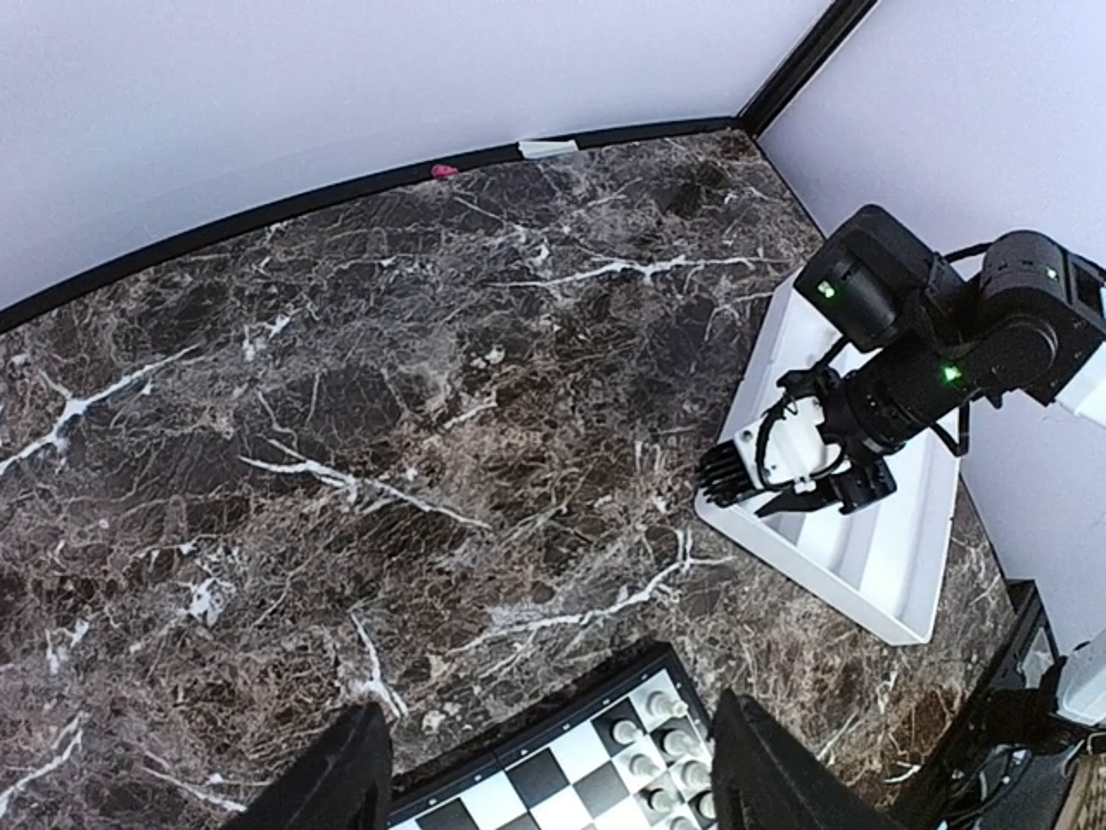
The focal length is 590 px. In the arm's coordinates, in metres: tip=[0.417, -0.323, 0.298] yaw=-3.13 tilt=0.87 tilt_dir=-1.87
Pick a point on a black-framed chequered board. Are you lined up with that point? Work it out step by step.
Black-framed chequered board: pixel (597, 768)
Spot straight below the gripper: (396, 672)
Offset right in the image ≈ 0.126 m
Offset up in the image ≈ -0.065 m
Image right, in the arm's axes = (cos(yaw), sin(yaw)) = (cos(-3.13), sin(-3.13)) = (-1.000, -0.012)
Image up, in the arm's axes = (-sin(yaw), cos(yaw)) = (0.012, -1.000)
Move = offset right * image right + offset up * image up = 0.126 * (-1.000, -0.012) + (-0.065) * (0.012, -1.000) = (-0.127, 0.063) m
Target = tip + move = (0.417, -0.323) + (-0.127, 0.063) = (0.290, -0.260) m
Length of the move = sqrt((-0.127)^2 + 0.063^2) = 0.142 m
Lined up (within 0.02 m)? 0.142 >= 0.02, so no
